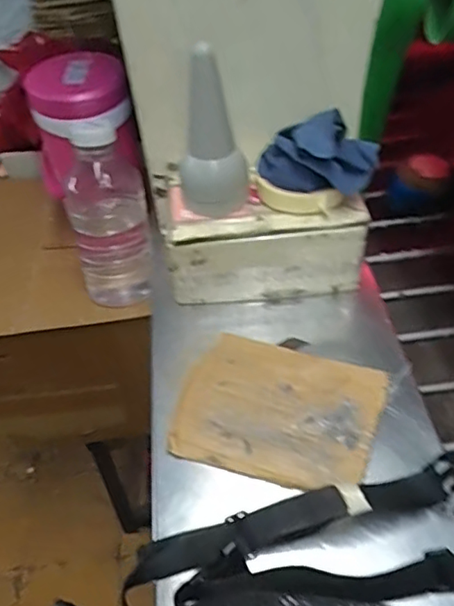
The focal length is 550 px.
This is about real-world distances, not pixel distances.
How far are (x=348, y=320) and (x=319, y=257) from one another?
7.9 cm

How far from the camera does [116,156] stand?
616mm

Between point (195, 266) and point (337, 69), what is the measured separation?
0.836ft

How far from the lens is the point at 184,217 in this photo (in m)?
0.542

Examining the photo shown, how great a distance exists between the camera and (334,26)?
20.99 inches

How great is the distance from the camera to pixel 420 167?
694mm

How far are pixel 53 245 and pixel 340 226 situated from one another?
472mm

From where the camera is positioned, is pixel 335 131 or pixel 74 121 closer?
pixel 335 131

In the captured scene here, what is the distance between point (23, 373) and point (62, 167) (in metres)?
0.281

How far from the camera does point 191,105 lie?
0.518 meters

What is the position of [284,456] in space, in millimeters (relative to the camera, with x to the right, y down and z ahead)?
(46, 124, 449)

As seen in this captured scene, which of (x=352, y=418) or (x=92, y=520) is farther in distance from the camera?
(x=92, y=520)

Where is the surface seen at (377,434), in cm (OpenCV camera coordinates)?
(12.6, 11.0, 46.1)

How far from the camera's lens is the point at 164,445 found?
461 millimetres

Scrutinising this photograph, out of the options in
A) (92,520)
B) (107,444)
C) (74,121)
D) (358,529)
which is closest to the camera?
(358,529)

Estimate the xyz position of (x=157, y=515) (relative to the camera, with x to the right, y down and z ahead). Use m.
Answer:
(-0.053, 0.162, 0.423)

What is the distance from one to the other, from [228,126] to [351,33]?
0.157 metres

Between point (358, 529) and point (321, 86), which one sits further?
point (321, 86)

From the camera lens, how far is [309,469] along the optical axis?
1.438 feet

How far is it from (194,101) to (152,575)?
0.398 metres

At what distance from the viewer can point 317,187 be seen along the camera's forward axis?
0.517 metres

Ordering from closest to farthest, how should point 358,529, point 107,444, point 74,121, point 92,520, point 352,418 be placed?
point 358,529 → point 352,418 → point 74,121 → point 107,444 → point 92,520

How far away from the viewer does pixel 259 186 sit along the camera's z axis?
0.560 metres
